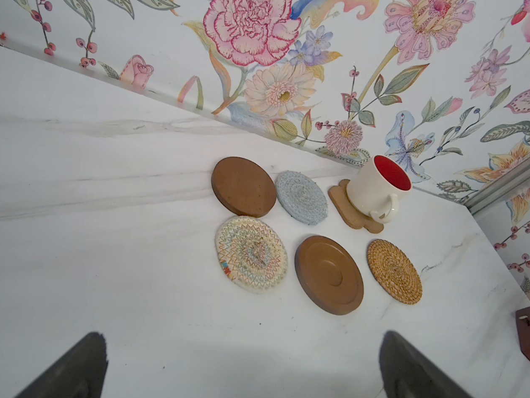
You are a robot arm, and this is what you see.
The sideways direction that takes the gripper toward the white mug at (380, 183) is right.
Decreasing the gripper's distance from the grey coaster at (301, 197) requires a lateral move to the right.
